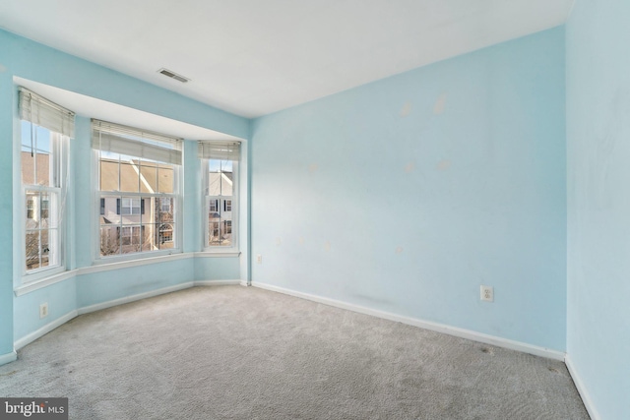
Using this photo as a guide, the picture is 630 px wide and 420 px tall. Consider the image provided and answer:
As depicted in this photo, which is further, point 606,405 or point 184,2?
point 184,2

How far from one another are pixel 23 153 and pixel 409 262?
3656 mm

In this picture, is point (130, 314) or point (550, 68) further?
point (130, 314)

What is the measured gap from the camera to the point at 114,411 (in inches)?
60.4

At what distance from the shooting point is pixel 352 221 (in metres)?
3.07

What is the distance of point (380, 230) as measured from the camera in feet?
9.41

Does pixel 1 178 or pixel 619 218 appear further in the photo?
pixel 1 178

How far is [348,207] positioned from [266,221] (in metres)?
1.36

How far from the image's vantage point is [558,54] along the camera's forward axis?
6.59 feet

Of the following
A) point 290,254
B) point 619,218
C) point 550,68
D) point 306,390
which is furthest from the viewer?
point 290,254

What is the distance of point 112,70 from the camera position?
2.61 metres

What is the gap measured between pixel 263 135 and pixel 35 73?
2293mm

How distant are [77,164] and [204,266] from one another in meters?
1.97

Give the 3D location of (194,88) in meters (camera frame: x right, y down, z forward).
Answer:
(-1.35, -1.37, 3.02)

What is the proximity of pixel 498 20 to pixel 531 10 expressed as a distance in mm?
186

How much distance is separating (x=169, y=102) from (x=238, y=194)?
5.01 ft

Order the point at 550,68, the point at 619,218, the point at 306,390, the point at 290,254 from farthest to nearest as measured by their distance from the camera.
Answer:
the point at 290,254 > the point at 550,68 > the point at 306,390 > the point at 619,218

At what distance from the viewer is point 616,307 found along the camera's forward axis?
3.98ft

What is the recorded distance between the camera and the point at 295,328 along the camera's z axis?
104 inches

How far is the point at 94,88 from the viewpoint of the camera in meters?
2.49

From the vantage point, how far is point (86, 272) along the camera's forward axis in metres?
2.99

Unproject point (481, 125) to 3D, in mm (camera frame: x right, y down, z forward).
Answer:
(1428, -725, 2305)

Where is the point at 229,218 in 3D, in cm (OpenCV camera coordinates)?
(-131, 14, 416)
